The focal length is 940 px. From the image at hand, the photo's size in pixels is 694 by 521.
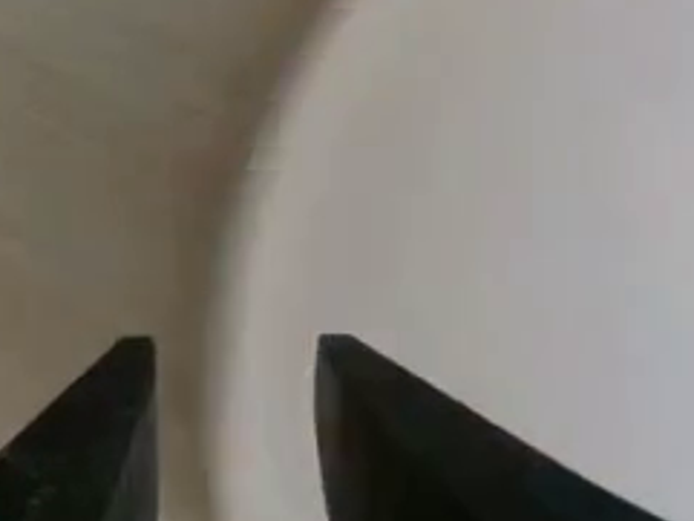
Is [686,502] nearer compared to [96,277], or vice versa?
[96,277]

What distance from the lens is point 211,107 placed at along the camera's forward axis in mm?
141

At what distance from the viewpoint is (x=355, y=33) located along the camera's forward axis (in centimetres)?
14.2

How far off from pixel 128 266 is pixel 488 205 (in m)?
0.06

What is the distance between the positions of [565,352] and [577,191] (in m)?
0.03

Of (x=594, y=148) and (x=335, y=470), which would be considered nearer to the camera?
(x=335, y=470)

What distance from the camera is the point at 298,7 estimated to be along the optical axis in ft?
0.46

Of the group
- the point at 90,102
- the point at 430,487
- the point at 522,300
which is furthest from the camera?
the point at 522,300

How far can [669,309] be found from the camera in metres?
0.17

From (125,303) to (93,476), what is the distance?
7.9 centimetres

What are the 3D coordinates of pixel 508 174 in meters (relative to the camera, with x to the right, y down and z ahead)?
(0.024, -0.014, 0.154)

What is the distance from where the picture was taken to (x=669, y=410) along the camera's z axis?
17.3cm

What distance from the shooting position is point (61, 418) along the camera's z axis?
0.08 metres

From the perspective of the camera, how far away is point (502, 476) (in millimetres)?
76

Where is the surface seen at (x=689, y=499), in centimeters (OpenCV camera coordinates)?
(5.7, 4.1, 17.8)

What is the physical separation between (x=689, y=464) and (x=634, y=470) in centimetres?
1.0

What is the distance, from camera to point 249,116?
14.4 centimetres

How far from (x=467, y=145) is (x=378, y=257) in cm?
2.2

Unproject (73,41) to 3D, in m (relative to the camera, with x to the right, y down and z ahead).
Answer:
(-0.040, -0.032, 0.131)

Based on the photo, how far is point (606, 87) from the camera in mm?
156

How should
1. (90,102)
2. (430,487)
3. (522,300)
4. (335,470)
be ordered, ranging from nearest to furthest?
(430,487)
(335,470)
(90,102)
(522,300)

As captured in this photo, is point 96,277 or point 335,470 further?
point 96,277
